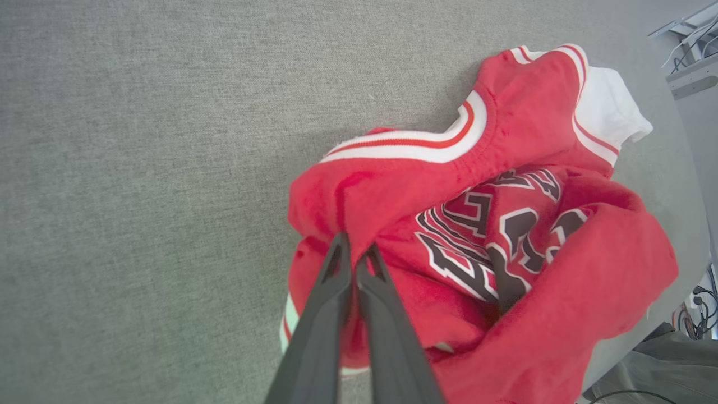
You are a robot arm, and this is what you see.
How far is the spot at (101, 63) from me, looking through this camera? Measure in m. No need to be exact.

About 0.14 m.

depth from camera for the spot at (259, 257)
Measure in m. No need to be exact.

Approximately 0.15 m.

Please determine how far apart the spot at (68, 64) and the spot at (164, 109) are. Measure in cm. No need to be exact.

About 5 cm apart.

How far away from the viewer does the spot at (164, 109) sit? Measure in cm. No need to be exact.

It's about 15 cm away.

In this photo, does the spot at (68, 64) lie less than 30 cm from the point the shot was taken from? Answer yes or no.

Yes.

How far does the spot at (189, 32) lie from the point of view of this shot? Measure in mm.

161 mm.

